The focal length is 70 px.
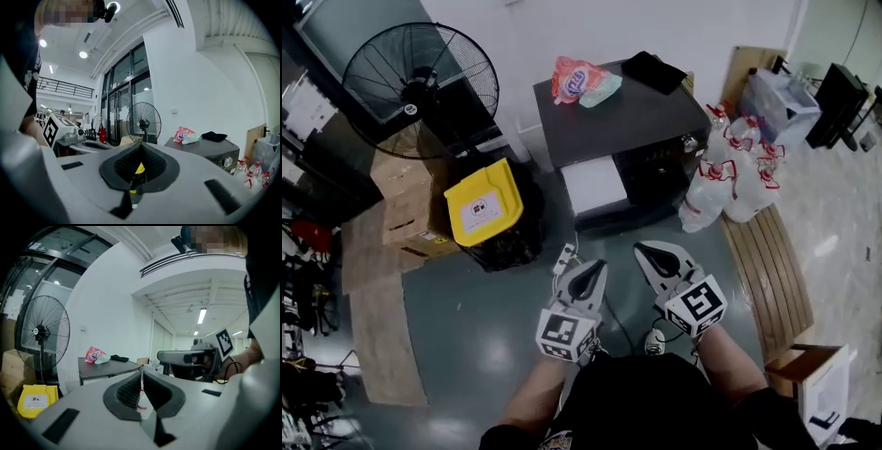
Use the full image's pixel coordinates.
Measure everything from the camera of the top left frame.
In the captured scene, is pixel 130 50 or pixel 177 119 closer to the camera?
pixel 177 119

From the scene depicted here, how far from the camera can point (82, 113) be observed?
150.49 inches

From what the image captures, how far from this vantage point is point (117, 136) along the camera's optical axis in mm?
2526

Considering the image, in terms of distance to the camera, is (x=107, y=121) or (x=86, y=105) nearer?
(x=107, y=121)

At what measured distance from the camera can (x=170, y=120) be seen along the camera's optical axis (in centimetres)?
116.3

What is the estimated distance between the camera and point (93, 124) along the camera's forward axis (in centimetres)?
271.5

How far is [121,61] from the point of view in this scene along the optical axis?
127.78 inches

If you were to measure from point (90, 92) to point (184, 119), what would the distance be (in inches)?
215.31

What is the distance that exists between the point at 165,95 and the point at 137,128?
125.3 cm

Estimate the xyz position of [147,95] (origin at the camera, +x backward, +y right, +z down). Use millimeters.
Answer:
(-1966, 208, -445)

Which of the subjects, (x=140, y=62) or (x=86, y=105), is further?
(x=86, y=105)

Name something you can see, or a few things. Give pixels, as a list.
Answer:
- machine [210, 150]

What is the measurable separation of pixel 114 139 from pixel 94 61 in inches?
203.35

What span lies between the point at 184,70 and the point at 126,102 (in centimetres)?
205.8

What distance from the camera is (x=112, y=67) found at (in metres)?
3.60

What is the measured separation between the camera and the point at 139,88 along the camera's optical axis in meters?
2.26

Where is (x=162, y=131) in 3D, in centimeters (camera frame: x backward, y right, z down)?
(-122.6, 43.6, 41.9)

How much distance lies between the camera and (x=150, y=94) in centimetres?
190.1
